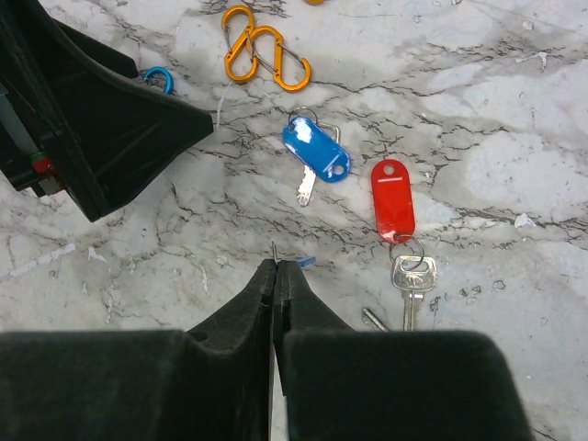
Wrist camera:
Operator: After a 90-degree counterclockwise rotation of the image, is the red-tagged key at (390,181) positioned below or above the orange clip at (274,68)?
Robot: Above
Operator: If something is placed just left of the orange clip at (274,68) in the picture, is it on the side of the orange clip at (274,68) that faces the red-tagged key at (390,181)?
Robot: No
